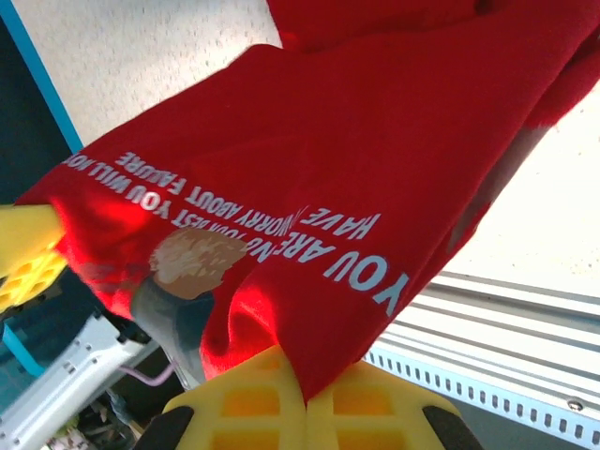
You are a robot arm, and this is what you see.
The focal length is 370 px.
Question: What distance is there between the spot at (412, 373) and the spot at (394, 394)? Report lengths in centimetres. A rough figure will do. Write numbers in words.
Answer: thirty-seven centimetres

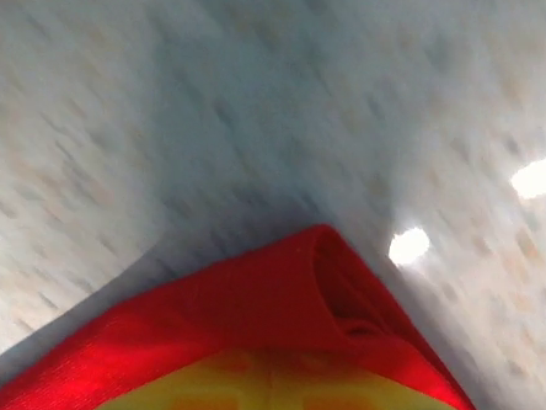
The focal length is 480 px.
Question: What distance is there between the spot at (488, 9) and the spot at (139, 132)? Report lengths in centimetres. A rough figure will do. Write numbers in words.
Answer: five centimetres

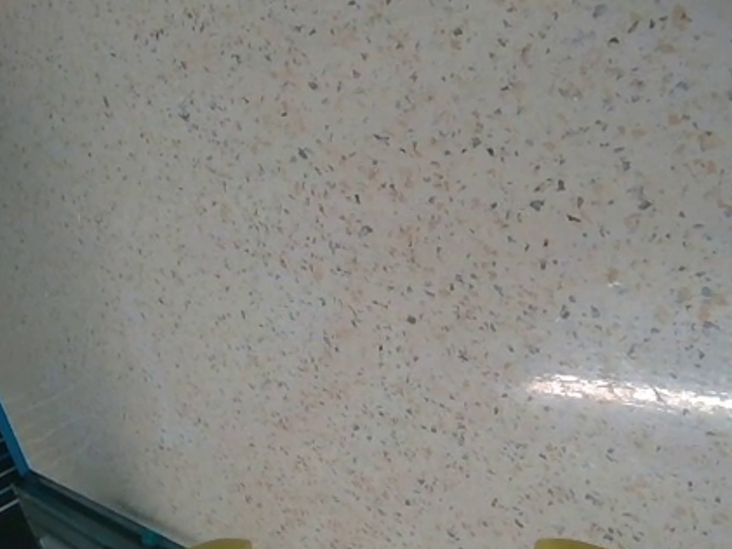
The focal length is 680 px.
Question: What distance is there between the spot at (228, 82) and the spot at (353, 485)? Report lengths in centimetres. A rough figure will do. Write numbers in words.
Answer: eighteen centimetres

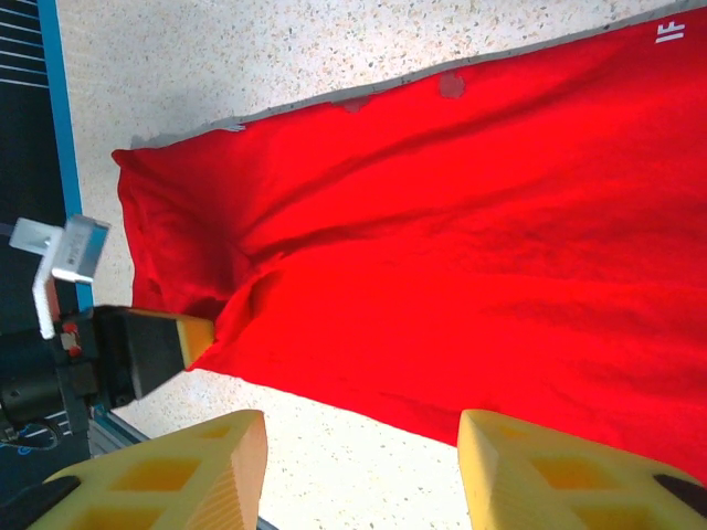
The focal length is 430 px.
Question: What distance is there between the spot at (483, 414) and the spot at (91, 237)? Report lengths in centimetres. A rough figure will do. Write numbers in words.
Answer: twenty-eight centimetres

